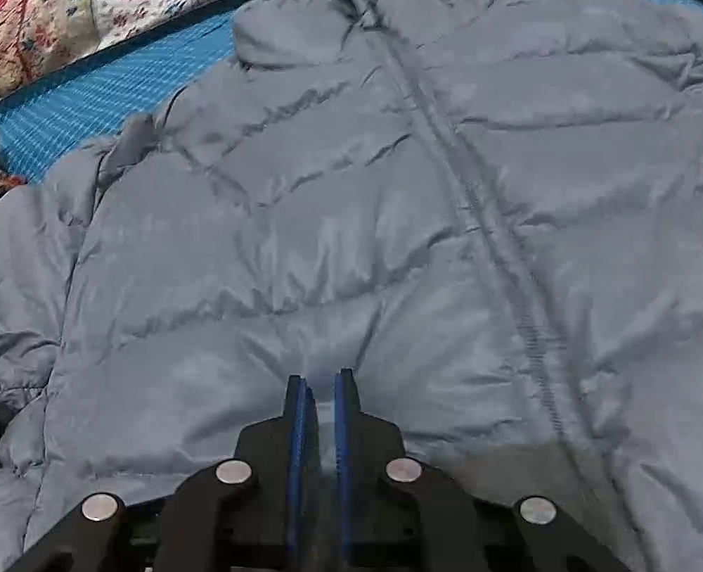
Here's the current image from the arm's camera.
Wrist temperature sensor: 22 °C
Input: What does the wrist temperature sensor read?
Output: The wrist temperature sensor reads 22 °C.
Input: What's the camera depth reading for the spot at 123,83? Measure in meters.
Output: 0.334
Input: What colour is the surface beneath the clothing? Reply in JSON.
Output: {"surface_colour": "blue"}
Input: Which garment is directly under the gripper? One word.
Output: Jacket
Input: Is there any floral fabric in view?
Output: Yes, there is some floral fabric in the top left corner.
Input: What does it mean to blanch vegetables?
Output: Boil briefly, then cool in ice water
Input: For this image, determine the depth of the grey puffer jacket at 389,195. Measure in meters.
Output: 0.145
